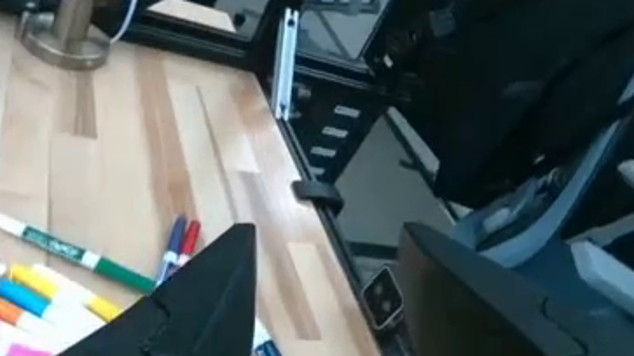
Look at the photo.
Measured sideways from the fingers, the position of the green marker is 225 millimetres to the left.
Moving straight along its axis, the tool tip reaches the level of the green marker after 288 millimetres.
